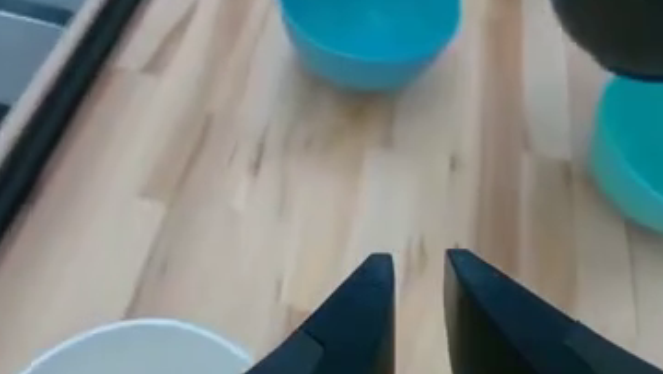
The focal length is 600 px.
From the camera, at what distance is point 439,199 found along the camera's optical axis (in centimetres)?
46.7

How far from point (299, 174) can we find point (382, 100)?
0.354 ft

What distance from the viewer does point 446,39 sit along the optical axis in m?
0.453

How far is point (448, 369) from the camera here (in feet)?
1.293

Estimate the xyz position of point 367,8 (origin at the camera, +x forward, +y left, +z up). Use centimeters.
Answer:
(54.1, -3.3, 16.3)

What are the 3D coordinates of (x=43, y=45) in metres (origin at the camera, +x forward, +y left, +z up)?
(1.660, 0.789, 0.390)

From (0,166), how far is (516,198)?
384 mm

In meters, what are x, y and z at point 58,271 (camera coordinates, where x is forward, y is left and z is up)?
(0.405, 0.181, -0.056)

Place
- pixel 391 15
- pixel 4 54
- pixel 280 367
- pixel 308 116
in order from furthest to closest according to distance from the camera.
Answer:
pixel 4 54 → pixel 391 15 → pixel 308 116 → pixel 280 367

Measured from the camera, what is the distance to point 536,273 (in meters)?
0.440

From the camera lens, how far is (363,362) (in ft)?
0.215

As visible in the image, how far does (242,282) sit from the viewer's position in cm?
41.4

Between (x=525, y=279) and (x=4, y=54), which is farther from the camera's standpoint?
(x=4, y=54)

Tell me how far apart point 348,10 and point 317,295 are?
26.8cm

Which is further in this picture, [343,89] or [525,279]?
[343,89]

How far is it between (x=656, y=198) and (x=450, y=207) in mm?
147

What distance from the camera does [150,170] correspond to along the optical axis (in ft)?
1.493

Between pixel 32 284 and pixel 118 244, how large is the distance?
5.8 cm

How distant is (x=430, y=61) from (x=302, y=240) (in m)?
0.169

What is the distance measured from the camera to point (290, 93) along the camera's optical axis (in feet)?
1.677

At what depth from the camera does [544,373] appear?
0.062 m

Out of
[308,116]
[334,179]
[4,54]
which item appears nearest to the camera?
[334,179]

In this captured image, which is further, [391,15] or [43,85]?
[391,15]
